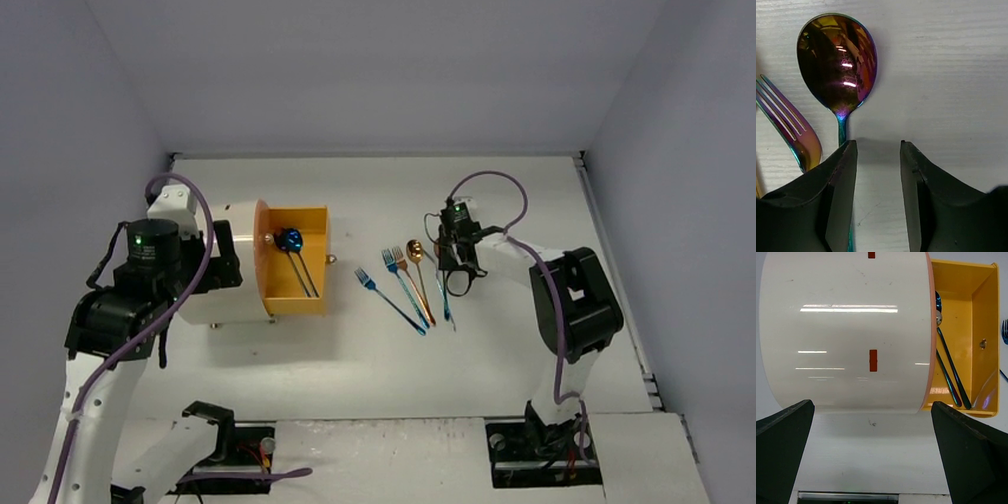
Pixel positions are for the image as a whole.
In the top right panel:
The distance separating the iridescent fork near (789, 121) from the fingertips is 0.050 meters.
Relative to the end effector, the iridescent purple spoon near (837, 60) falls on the left.
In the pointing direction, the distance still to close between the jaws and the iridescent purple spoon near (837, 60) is 0.018 meters.
